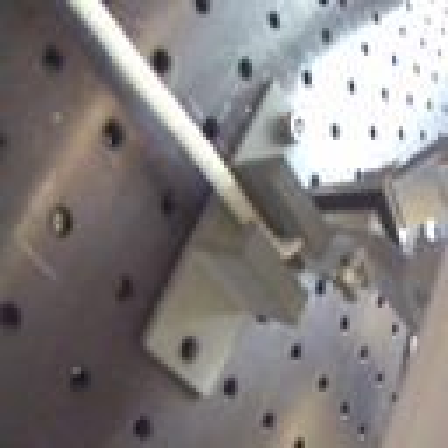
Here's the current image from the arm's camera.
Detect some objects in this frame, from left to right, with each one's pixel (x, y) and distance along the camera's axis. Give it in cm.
- white rod: [92, 15], 9.2 cm
- gray metal bracket: [225, 274], 11.3 cm
- metal screw: [295, 127], 14.0 cm

